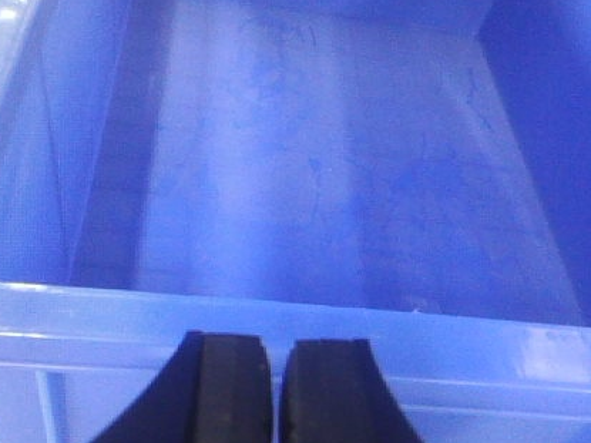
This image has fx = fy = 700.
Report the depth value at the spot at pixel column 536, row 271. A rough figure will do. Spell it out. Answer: forty-seven centimetres
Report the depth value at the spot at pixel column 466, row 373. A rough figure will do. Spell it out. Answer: twenty centimetres
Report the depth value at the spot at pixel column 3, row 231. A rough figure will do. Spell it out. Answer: twenty-five centimetres
